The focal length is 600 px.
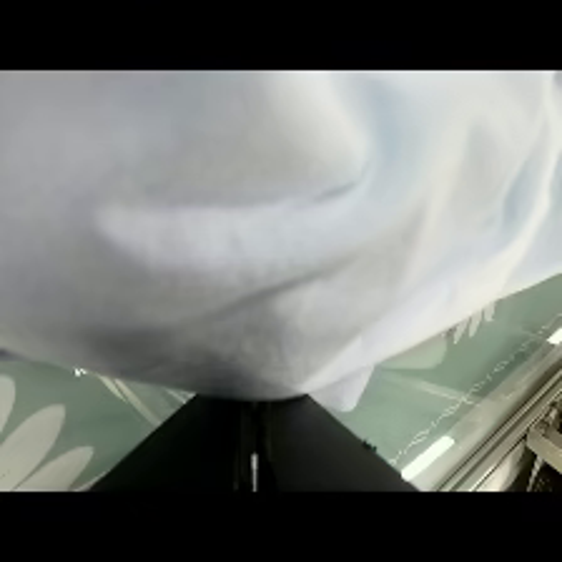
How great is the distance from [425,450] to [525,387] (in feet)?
0.547

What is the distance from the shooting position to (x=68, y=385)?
170mm

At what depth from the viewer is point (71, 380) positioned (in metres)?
0.170

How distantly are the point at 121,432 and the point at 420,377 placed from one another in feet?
0.651

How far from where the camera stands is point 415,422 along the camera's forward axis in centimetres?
35.5

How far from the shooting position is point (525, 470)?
56.2 centimetres

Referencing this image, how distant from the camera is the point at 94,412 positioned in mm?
181

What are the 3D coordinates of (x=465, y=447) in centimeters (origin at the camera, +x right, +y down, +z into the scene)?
(14.8, 11.4, 43.8)

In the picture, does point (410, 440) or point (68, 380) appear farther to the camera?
point (410, 440)

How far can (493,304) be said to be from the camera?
0.379 meters

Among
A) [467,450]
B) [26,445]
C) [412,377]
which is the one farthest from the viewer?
[467,450]

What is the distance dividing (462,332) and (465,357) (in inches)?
0.95

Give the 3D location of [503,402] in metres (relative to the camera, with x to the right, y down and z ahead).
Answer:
(0.188, 0.087, 0.470)

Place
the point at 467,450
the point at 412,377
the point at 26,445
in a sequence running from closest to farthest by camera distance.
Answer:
the point at 26,445 → the point at 412,377 → the point at 467,450

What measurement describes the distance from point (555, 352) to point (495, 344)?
159 millimetres

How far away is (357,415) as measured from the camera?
299mm

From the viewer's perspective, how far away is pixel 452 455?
42.5 centimetres

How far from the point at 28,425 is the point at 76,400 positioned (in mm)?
15

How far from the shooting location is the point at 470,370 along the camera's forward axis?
1.284 feet

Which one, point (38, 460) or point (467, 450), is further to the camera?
point (467, 450)

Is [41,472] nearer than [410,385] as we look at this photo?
Yes

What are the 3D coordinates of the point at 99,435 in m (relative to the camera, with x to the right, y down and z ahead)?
(-0.050, 0.045, 0.185)

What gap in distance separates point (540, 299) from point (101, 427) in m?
0.368
